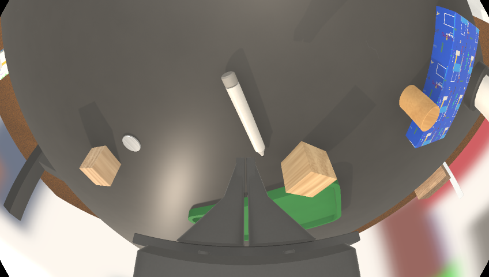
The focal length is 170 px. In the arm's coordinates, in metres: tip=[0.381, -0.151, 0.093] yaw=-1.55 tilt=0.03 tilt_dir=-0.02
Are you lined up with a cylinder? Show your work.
Cylinder: at (419, 107)
Spot straight below the gripper: (245, 128)
Gap right in the picture ~ 0.157 m
Gap up in the picture ~ 0.044 m
Picture right, in the arm's axes = (cos(yaw), sin(yaw)) = (cos(-1.55), sin(-1.55)) = (0.021, -1.000)
Picture up, in the arm's axes = (-sin(yaw), cos(yaw)) = (1.000, 0.021)
Move = gap right * picture right + gap up * picture up = 0.157 * (0.021, -1.000) + 0.044 * (1.000, 0.021) = (0.047, -0.156) m
New position = tip + move = (0.381, -0.151) + (0.047, -0.156) = (0.428, -0.307) m
Distance to move = sqrt(0.047**2 + (-0.156)**2) = 0.163 m
Lined up (within 0.02 m)? 0.163 >= 0.02, so no
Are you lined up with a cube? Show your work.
Cube: at (307, 171)
Spot straight below the gripper: (245, 128)
Gap right in the picture ~ 0.052 m
Gap up in the picture ~ -0.025 m
Picture right, in the arm's axes = (cos(yaw), sin(yaw)) = (cos(-1.55), sin(-1.55)) = (0.021, -1.000)
Picture up, in the arm's axes = (-sin(yaw), cos(yaw)) = (1.000, 0.021)
Move = gap right * picture right + gap up * picture up = 0.052 * (0.021, -1.000) + (-0.025) * (1.000, 0.021) = (-0.024, -0.053) m
New position = tip + move = (0.381, -0.151) + (-0.024, -0.053) = (0.357, -0.204) m
Distance to move = sqrt((-0.024)**2 + (-0.053)**2) = 0.058 m
Lined up (within 0.02 m)? 0.058 >= 0.02, so no
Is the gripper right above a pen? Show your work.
Pen: at (243, 110)
Spot straight below the gripper: (245, 128)
Gap right in the picture ~ -0.001 m
Gap up in the picture ~ 0.019 m
Picture right, in the arm's axes = (cos(yaw), sin(yaw)) = (cos(-1.55), sin(-1.55)) = (0.021, -1.000)
Picture up, in the arm's axes = (-sin(yaw), cos(yaw)) = (1.000, 0.021)
Move = gap right * picture right + gap up * picture up = -0.001 * (0.021, -1.000) + 0.019 * (1.000, 0.021) = (0.019, 0.001) m
New position = tip + move = (0.381, -0.151) + (0.019, 0.001) = (0.400, -0.150) m
Distance to move = sqrt(0.019**2 + 0.001**2) = 0.019 m
Lined up (within 0.02 m)? 0.019 < 0.02, so yes
